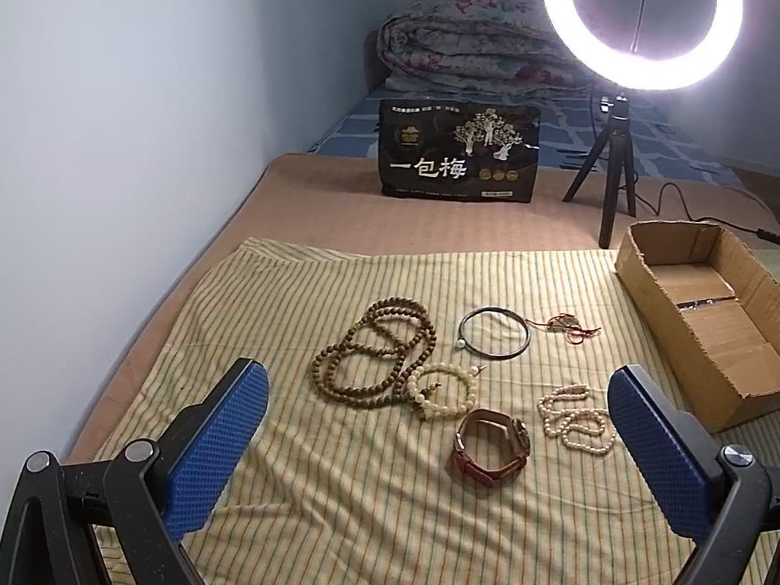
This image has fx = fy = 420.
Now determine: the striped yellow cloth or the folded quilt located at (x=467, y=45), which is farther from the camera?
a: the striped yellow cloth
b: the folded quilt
b: the folded quilt
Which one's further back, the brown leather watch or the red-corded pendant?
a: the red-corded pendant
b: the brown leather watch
a: the red-corded pendant
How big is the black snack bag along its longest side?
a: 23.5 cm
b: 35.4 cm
a: 23.5 cm
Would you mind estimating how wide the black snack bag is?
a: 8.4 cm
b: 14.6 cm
b: 14.6 cm
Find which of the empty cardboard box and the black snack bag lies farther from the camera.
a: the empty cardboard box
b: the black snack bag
b: the black snack bag
